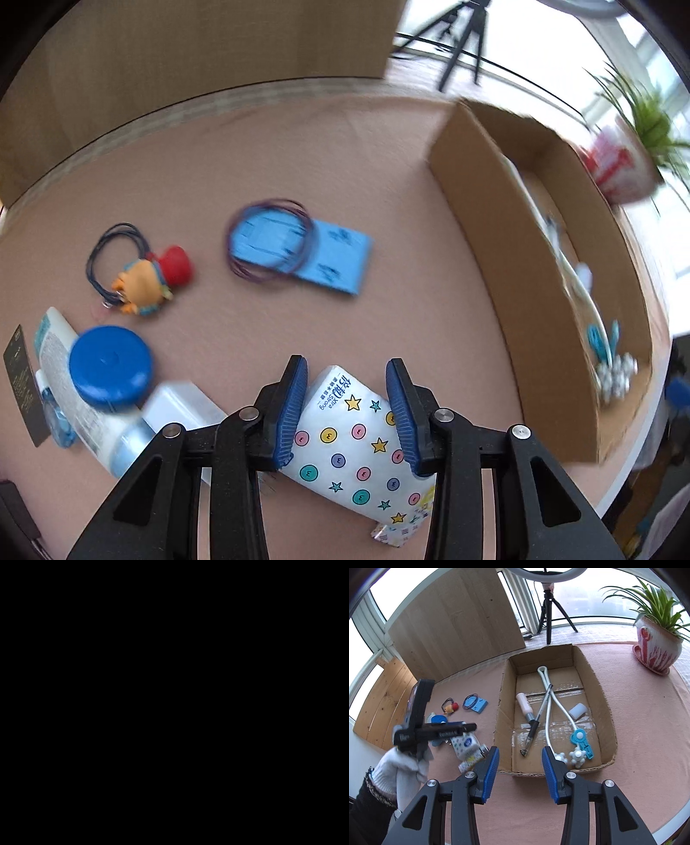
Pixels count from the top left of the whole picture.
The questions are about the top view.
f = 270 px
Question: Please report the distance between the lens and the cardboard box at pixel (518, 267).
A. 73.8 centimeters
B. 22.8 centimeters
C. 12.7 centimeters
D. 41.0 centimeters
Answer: C. 12.7 centimeters

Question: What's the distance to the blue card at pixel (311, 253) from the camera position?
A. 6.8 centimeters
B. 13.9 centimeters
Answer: B. 13.9 centimeters

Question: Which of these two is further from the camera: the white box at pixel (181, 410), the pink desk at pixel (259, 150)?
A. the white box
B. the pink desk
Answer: B. the pink desk

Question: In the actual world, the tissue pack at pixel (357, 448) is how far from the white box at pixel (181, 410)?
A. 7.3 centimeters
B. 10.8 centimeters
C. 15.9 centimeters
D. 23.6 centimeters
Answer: A. 7.3 centimeters

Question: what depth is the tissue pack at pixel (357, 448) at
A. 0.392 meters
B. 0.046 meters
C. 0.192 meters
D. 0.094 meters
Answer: D. 0.094 meters

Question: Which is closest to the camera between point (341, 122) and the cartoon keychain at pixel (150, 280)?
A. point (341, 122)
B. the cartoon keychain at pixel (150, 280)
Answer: B. the cartoon keychain at pixel (150, 280)

